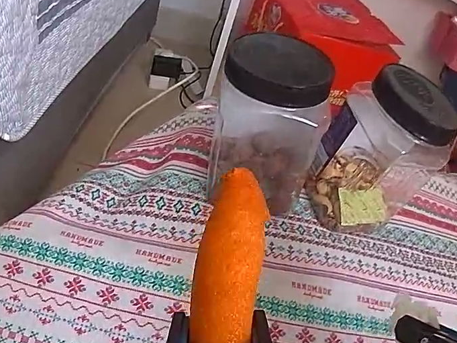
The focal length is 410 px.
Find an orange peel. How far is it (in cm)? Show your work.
Pixel: (228, 291)
Endpoints: (188, 323), (251, 325)
Size in pixels = sqrt((251 - 188)^2 + (325 - 323)^2) = 63 px
Actual size ≈ 1.7 cm
Distance = focal length * actual size / size in pixels = 410 * 1.7 / 63 = 11.1 cm
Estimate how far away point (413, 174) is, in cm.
36.4
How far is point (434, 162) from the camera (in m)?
0.351
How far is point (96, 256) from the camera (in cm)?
34.5
